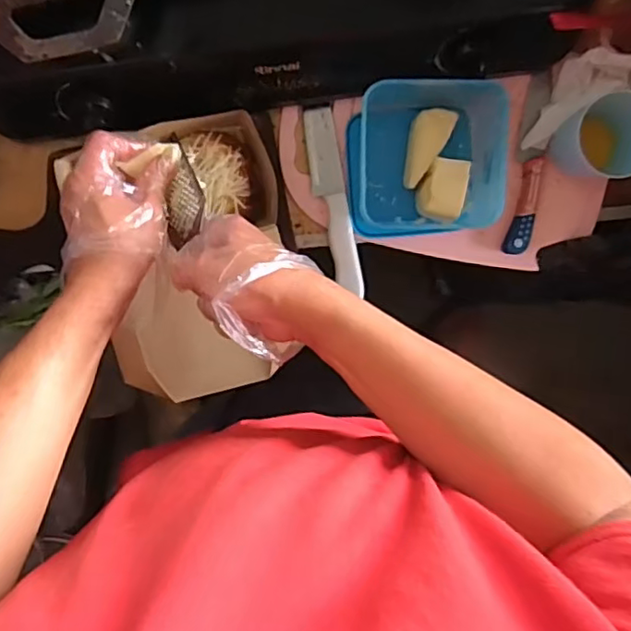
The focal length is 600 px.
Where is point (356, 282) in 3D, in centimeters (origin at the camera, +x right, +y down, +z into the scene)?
(4.2, -3.5, 63.1)

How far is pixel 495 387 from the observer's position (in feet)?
1.236

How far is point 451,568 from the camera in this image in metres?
0.275

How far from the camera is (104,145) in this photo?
46.7 centimetres

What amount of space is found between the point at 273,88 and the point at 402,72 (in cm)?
12.4

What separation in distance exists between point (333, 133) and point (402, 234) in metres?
0.125

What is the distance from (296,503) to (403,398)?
9.7cm

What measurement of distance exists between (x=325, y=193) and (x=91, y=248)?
273 millimetres

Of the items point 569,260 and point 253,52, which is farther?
point 569,260

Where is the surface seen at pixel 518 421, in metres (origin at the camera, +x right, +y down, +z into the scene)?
(0.120, 0.063, 0.359)

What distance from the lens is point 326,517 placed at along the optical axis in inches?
12.85

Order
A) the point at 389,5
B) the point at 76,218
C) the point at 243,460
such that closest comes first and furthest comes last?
the point at 243,460
the point at 76,218
the point at 389,5

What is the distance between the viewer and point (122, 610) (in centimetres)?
26.6

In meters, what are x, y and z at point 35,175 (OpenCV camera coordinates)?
(-0.286, -0.144, 0.615)

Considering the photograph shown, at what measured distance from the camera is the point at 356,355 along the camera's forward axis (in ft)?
1.279

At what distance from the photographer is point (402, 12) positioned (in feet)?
1.834

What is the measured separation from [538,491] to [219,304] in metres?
0.217

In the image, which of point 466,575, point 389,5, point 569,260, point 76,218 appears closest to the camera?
point 466,575

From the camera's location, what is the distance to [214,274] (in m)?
0.395

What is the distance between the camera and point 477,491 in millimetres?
352

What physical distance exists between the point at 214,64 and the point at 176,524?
429 millimetres

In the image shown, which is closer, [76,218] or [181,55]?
[76,218]

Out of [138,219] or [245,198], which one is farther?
[245,198]
